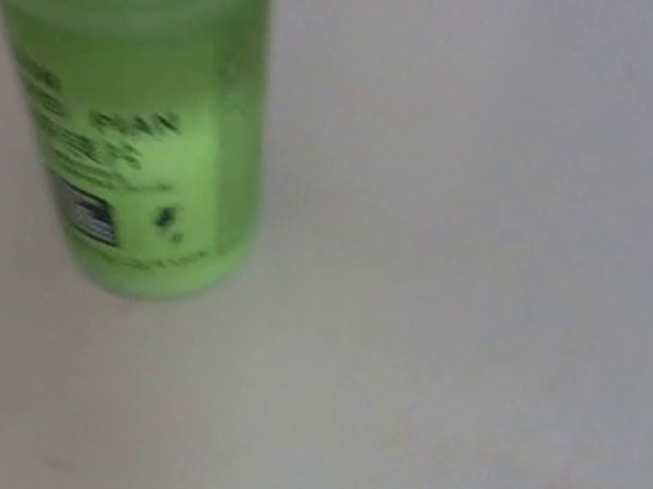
| distance from camera to the green cylinder at (130, 48) (millimeters) | 133 |
| pixel (258, 1) distance from lens (millimeters) | 144 |
| range to pixel (530, 174) (millimeters) | 230 |
| estimated 3D distance, the green cylinder at (130, 48) to pixel (137, 412) (millimeters) | 84 |
| pixel (463, 368) to pixel (258, 1) straight line (millimeters) | 96 |
